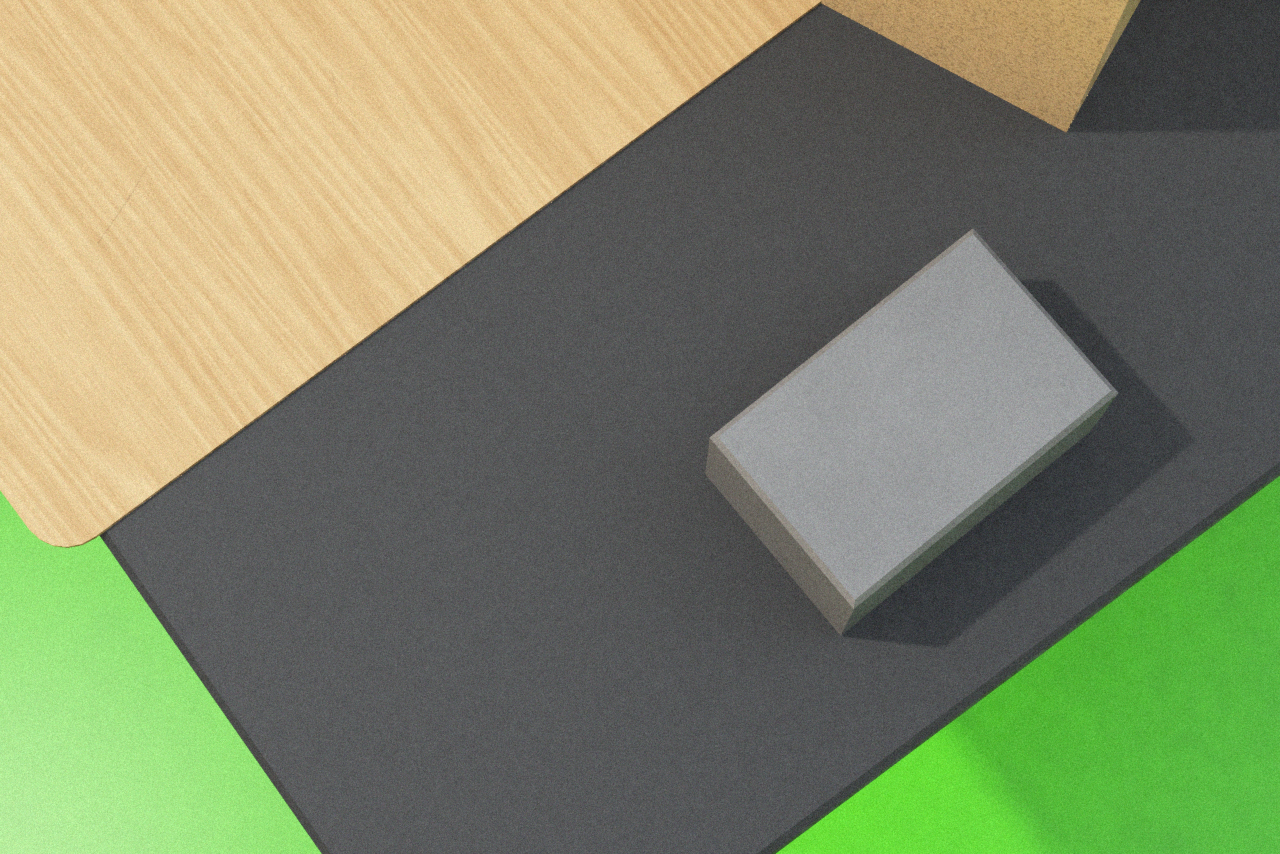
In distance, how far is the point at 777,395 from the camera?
58.0cm

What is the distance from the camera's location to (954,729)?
4.483 feet

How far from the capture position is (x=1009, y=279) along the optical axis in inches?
23.08

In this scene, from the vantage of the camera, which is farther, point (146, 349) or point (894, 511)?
point (146, 349)

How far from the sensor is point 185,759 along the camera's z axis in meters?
1.363

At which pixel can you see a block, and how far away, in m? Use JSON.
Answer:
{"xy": [907, 430], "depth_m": 0.578}

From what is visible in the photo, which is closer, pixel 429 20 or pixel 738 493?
pixel 738 493

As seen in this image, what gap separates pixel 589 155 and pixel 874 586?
13.7cm

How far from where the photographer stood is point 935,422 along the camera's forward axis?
22.77 inches

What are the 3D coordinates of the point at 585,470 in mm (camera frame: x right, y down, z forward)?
(-13, 10, 618)

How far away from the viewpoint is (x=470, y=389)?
622mm

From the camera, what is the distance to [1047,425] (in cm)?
57.8

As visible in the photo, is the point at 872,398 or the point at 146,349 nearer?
the point at 872,398

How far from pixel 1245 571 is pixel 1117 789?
0.455 ft

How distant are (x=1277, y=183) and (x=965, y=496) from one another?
129mm

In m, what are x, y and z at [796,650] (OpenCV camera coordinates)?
(0.037, 0.053, 0.608)

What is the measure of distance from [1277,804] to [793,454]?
0.859m

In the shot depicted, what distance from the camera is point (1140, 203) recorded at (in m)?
0.634
